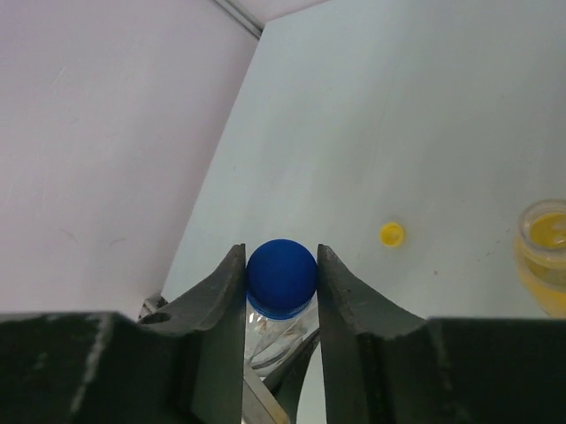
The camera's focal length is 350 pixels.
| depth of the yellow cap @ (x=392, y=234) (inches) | 17.1 |
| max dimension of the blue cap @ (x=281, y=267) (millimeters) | 29 |
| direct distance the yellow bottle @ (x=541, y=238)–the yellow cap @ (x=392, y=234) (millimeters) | 278 |
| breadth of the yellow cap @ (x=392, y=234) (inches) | 1.2 |
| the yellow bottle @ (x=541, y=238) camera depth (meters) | 0.157 |
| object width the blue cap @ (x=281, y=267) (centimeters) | 2.0 |
